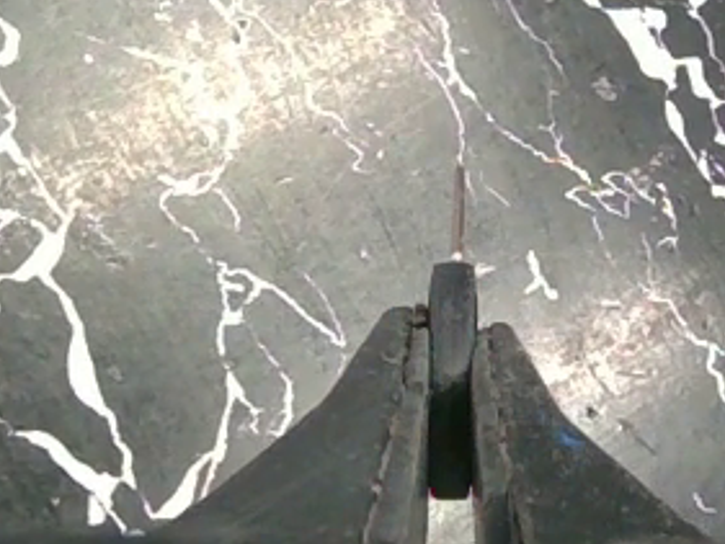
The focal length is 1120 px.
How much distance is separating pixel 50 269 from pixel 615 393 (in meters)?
0.17

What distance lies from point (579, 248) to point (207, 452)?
0.12 m

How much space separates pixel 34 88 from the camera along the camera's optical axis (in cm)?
30.8

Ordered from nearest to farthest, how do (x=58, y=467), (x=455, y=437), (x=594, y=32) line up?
1. (x=455, y=437)
2. (x=58, y=467)
3. (x=594, y=32)

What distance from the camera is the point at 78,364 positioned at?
30.8cm

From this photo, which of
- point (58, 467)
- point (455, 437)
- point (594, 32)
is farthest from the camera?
point (594, 32)

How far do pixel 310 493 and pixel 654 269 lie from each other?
272mm

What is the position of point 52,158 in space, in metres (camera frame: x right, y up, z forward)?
(-0.082, 0.031, 0.308)

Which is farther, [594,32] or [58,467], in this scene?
[594,32]

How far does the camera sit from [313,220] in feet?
1.05

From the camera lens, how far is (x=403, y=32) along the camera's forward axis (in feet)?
1.08

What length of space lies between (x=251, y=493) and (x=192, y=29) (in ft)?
0.81

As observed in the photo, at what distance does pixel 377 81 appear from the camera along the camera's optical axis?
1.072 feet

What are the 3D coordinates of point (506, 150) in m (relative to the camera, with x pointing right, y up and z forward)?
(0.044, 0.037, 0.334)

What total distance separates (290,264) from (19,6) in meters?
0.10

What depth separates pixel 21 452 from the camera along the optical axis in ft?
1.00

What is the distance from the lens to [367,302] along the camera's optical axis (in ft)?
1.06

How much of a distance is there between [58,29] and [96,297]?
0.07 meters

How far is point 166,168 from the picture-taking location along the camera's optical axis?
314mm

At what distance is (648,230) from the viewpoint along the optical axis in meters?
0.34

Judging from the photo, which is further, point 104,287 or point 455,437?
point 104,287

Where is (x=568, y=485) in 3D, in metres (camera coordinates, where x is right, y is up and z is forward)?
(0.016, -0.017, 0.088)
